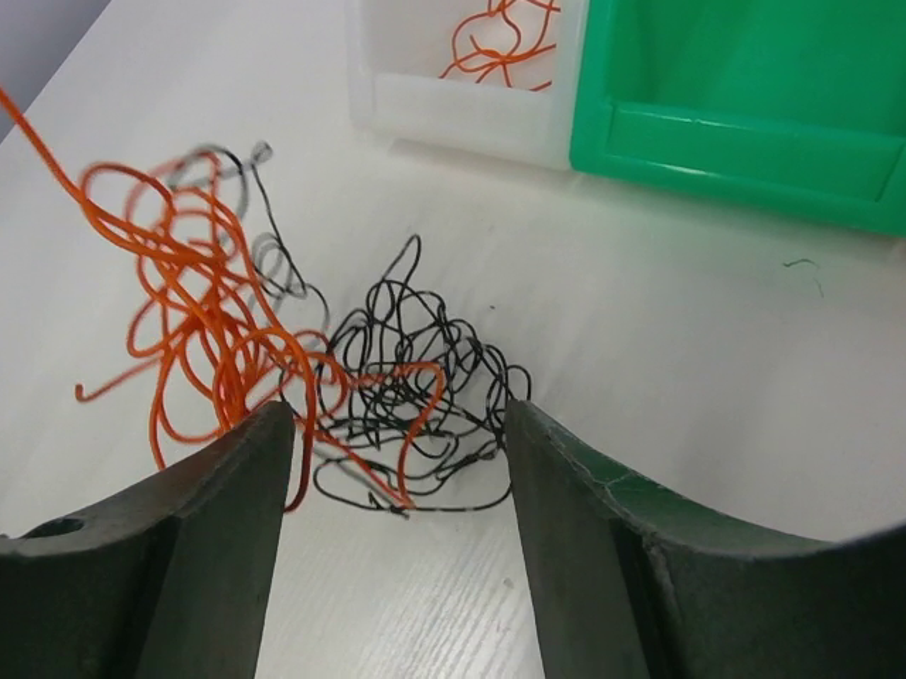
- How much farther forward along the tool axis is the white bin located at (486, 119) than the fingertips? (Unit: centimetres) Roughly is fine.
= 16
- Would you say the white bin located at (486, 119) is left or right of the gripper?
= right
- What's the fingertip-to-target distance if the target is the green bin located at (803, 106)? (Unit: centimetres) Roughly is fine.
= 22
